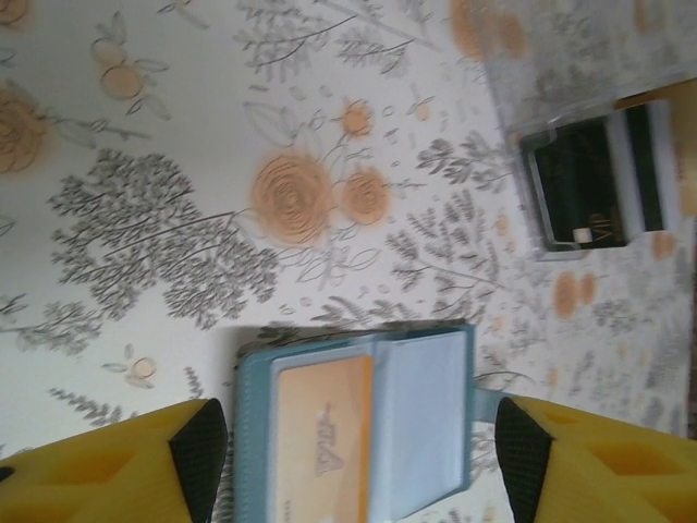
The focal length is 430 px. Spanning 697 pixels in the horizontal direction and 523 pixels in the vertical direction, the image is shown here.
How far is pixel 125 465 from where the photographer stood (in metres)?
0.065

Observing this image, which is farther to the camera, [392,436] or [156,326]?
[392,436]

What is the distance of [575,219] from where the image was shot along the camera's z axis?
293 millimetres

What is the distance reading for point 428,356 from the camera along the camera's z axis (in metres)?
0.232

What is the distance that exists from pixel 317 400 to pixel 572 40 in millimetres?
344

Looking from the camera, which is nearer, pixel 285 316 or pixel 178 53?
pixel 178 53

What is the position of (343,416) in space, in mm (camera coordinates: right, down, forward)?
(-4, 72, 198)

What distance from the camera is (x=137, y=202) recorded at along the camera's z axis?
15.2cm

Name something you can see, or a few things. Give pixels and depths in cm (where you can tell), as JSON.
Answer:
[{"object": "clear tray", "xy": [566, 76]}, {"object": "tan card", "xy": [320, 437], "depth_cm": 19.1}, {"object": "spare credit cards", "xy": [594, 180], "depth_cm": 27.4}]

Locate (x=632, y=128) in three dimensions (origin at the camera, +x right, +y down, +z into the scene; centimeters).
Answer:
(17.5, -8.4, 26.3)

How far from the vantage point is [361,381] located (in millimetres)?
204

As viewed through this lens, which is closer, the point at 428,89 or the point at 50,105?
the point at 50,105

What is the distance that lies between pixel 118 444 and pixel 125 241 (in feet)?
0.322

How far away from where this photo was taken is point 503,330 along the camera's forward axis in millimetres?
295

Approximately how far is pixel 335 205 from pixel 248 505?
5.28 inches

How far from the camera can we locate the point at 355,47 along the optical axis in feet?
0.684

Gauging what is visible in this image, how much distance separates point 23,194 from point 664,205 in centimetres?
33.9

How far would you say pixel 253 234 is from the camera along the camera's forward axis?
0.590ft
